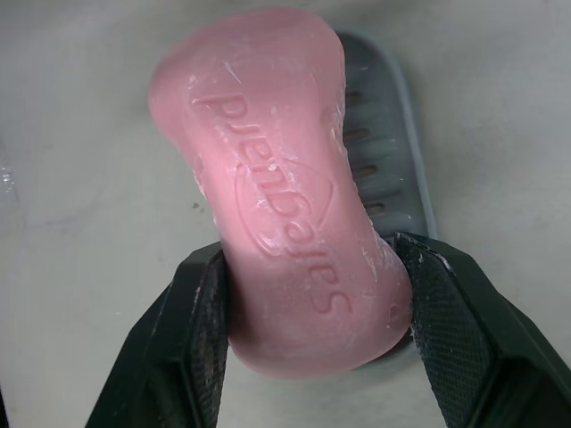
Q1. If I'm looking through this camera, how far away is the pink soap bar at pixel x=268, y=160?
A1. Approx. 75 millimeters.

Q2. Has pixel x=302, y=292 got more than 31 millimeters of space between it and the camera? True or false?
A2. True.

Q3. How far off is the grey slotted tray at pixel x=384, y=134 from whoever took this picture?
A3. Approx. 102 millimeters.

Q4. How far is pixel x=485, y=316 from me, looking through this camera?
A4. Approx. 61 millimeters.

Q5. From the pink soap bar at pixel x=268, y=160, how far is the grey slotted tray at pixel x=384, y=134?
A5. Approx. 43 millimeters.

